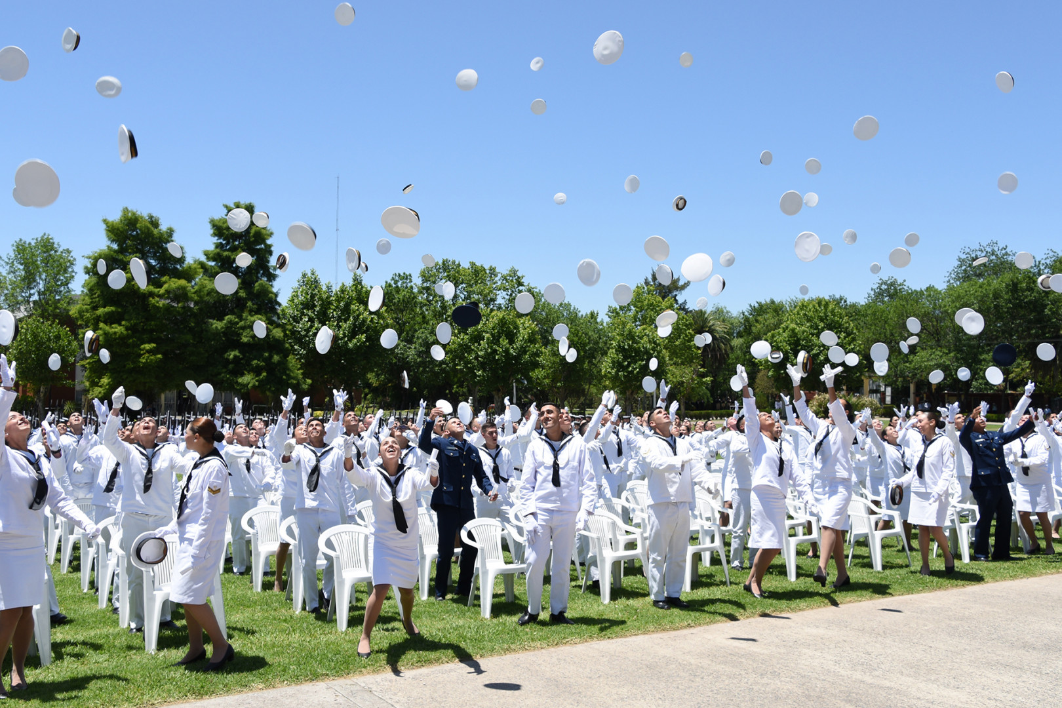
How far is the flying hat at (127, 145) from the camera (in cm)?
718.4
